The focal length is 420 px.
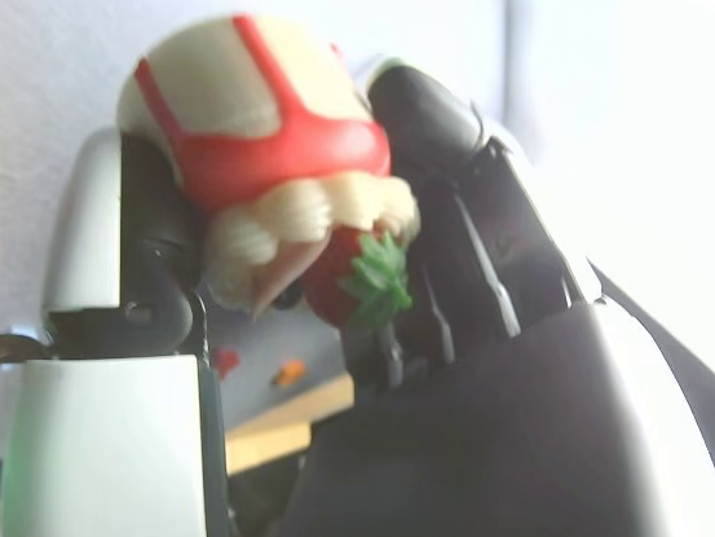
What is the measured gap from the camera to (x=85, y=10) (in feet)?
0.644

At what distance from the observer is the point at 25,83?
203mm

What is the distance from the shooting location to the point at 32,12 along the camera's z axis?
7.32 inches

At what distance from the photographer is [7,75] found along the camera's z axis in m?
0.197

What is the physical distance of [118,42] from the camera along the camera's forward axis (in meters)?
0.212

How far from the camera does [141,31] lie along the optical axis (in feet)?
0.704

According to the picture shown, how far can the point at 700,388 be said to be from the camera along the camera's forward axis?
48.7cm

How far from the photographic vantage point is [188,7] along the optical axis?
8.60 inches
